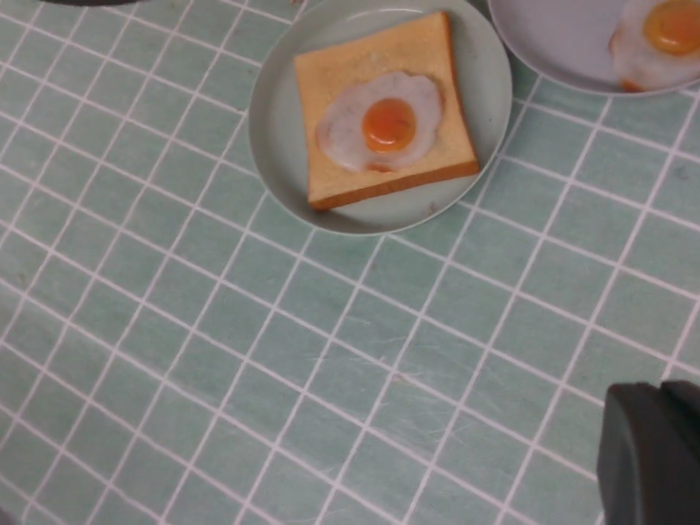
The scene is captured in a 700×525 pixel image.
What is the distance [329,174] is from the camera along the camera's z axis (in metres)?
0.449

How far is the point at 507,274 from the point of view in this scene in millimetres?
415

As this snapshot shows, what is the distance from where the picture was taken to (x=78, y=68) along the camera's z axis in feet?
1.895

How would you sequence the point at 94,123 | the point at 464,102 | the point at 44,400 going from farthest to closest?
the point at 94,123 → the point at 44,400 → the point at 464,102

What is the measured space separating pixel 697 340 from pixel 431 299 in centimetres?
15.8

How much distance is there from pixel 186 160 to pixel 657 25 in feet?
1.129

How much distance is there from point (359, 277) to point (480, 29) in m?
0.187

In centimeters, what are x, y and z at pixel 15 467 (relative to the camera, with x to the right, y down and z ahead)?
(-24.4, 15.0, 49.8)

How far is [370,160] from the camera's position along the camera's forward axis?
1.438 ft

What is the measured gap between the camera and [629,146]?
1.348 feet

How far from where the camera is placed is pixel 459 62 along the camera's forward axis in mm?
459

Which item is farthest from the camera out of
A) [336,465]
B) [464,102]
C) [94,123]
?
[94,123]

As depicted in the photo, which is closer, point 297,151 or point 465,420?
point 465,420

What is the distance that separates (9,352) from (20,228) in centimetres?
10.1

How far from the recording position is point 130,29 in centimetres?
57.0

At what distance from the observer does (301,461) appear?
42.8 cm

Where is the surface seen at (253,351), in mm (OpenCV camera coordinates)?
(-66, 62, 459)

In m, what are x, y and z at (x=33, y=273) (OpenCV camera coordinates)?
(-0.249, 0.009, 0.538)

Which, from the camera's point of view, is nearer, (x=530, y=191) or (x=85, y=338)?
(x=530, y=191)

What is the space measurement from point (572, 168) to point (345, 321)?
0.585 feet

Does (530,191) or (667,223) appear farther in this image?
(530,191)

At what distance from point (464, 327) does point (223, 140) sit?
236 mm

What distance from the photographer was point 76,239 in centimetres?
53.3
